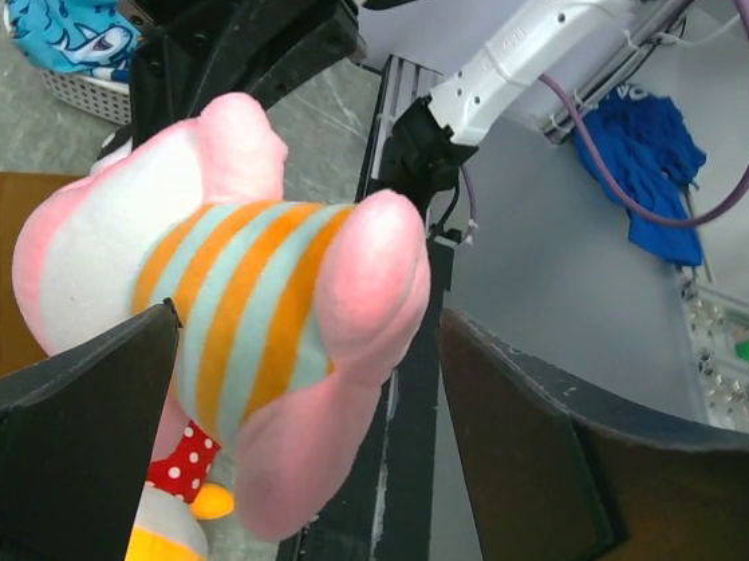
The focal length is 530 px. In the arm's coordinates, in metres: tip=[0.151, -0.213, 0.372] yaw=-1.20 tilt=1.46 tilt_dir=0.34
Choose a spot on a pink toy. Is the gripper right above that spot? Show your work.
Pink toy: at (295, 423)
Spot straight below the gripper: (307, 318)
Error right in the image ≈ -0.003 m
Error up in the image ≈ -0.030 m
Image right, in the arm's axes = (cos(yaw), sin(yaw)) = (cos(-1.20), sin(-1.20)) = (0.362, -0.932)
Image up, in the arm's axes = (-sin(yaw), cos(yaw)) = (0.932, 0.362)
Move = error right * image right + error up * image up = -0.003 * (0.362, -0.932) + (-0.030) * (0.932, 0.362) = (-0.029, -0.008) m
Target = tip + move = (0.151, -0.213) + (-0.029, -0.008) = (0.122, -0.221) m
Distance to move = sqrt((-0.029)^2 + (-0.008)^2) = 0.030 m
Lined up (within 0.02 m)? 0.030 >= 0.02, so no
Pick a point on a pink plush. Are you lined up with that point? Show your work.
Pink plush: at (83, 247)
Spot straight below the gripper: (307, 318)
Error right in the image ≈ -0.068 m
Error up in the image ≈ 0.026 m
Image right, in the arm's axes = (cos(yaw), sin(yaw)) = (cos(-1.20), sin(-1.20)) = (0.362, -0.932)
Image up, in the arm's axes = (-sin(yaw), cos(yaw)) = (0.932, 0.362)
Move = error right * image right + error up * image up = -0.068 * (0.362, -0.932) + 0.026 * (0.932, 0.362) = (0.000, 0.073) m
Target = tip + move = (0.151, -0.213) + (0.000, 0.073) = (0.151, -0.140) m
Distance to move = sqrt(0.000^2 + 0.073^2) = 0.073 m
Lined up (within 0.02 m)? 0.073 >= 0.02, so no
